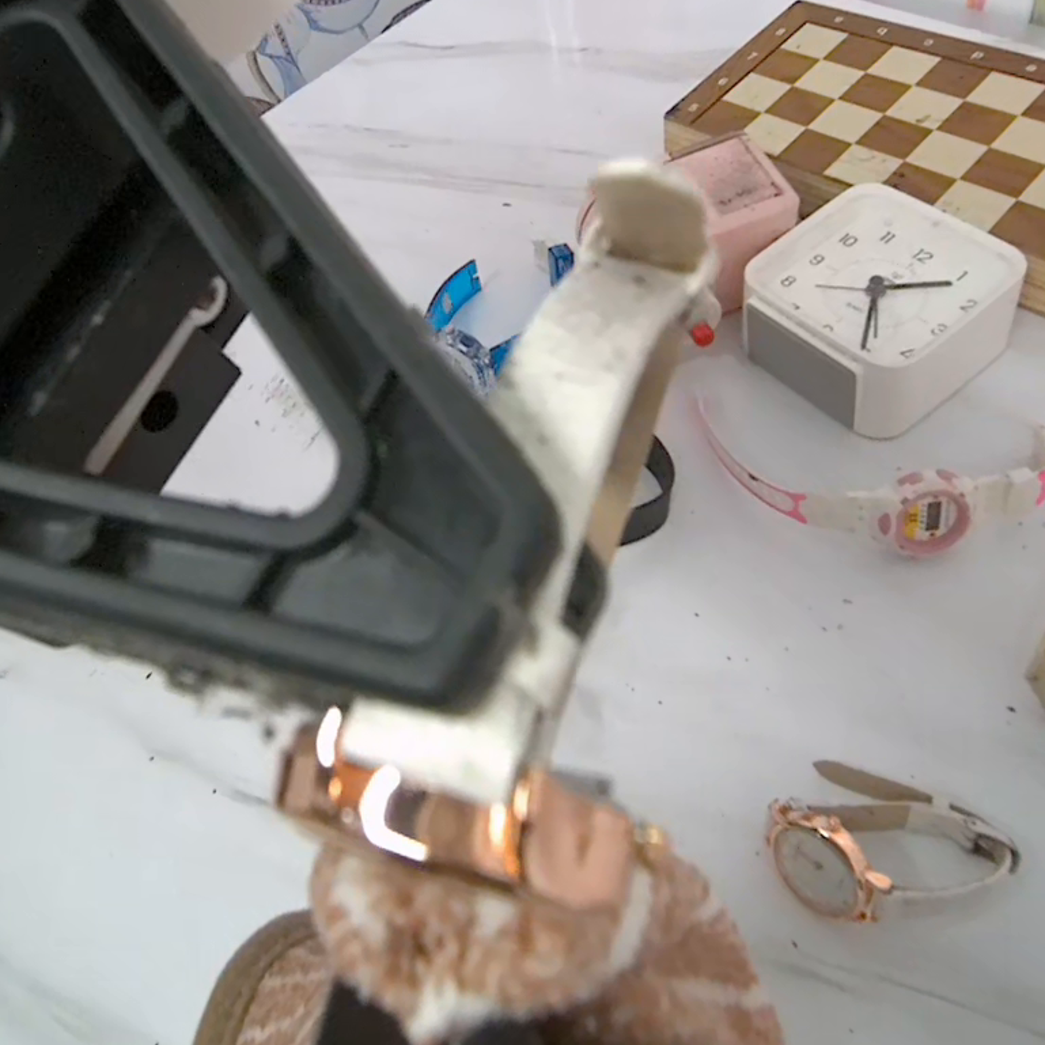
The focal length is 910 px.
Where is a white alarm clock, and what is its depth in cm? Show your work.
Pixel: (885, 288)
Edge pixels: (810, 401), (941, 211)
Span in the image = sqrt((941 - 810)^2 + (401 - 211)^2) = 231 px
Physical span ≈ 9.8 cm
Distance = focal length * physical span / span in the image = 910 * 9.8 / 231 = 38.6 cm
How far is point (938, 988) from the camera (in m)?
0.265
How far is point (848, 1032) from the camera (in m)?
0.264
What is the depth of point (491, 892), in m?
0.075
